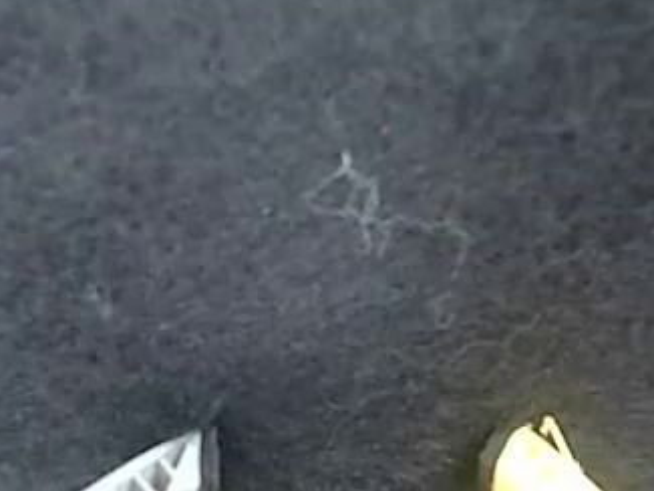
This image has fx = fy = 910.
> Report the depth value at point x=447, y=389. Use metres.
That's 0.110 m.
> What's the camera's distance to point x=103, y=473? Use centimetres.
11.1 cm from the camera.
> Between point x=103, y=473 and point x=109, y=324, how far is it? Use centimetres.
Just about 2.3 cm.
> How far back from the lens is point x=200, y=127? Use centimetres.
It's roughly 9.1 cm from the lens.
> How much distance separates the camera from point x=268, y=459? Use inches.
Somewhere near 4.4 in.
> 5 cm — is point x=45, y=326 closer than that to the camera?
No.
